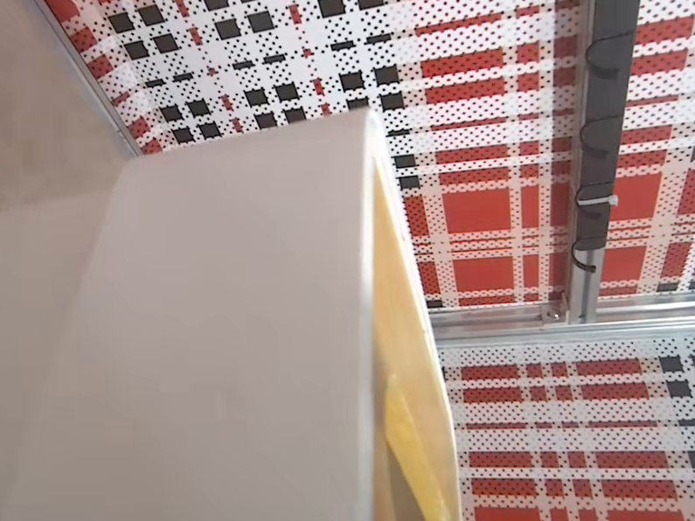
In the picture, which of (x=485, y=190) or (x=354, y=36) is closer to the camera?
(x=354, y=36)

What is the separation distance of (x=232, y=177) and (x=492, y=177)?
0.580 meters

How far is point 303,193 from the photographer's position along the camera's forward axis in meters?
0.114

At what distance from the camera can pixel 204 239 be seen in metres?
0.112

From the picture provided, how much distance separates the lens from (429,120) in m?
0.615

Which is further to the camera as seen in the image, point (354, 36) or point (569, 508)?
point (569, 508)

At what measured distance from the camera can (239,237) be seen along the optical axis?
11.0cm

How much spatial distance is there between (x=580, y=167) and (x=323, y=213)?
53.5 centimetres

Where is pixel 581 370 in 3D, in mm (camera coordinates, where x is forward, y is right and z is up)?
(817, 289, -129)

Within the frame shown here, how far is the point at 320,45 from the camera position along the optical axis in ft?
1.818

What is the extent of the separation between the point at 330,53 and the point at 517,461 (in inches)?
20.13

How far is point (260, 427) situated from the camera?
3.43 inches

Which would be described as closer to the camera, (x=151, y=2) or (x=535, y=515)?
(x=151, y=2)

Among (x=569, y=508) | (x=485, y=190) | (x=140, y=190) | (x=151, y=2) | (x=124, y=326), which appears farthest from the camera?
(x=569, y=508)

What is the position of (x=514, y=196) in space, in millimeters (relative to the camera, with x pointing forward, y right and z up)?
(690, 178, 68)

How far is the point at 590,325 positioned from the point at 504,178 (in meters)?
0.265

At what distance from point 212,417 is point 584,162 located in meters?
0.562

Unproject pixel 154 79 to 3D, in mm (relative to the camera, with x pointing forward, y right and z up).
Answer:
(593, -205, 180)

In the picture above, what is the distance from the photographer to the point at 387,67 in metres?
0.569

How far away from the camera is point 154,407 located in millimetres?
92

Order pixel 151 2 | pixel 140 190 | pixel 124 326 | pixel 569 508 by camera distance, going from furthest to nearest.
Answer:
pixel 569 508 > pixel 151 2 > pixel 140 190 > pixel 124 326

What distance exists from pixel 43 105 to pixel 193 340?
457mm

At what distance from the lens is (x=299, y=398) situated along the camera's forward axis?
89 millimetres
